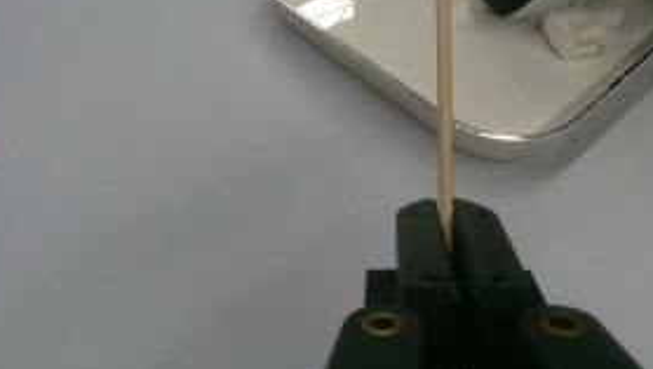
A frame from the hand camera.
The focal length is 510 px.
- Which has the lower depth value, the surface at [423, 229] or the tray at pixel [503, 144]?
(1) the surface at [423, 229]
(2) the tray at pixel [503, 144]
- (1)
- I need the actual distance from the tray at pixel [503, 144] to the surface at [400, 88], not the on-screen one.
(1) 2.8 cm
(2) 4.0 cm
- (2)
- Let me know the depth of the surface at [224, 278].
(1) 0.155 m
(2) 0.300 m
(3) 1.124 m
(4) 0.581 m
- (1)
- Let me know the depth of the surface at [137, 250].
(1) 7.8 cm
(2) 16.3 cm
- (2)
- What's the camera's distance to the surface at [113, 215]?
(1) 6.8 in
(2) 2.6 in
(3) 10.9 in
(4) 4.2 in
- (1)
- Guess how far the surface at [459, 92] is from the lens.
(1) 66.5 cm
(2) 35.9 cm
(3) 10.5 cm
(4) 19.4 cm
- (4)
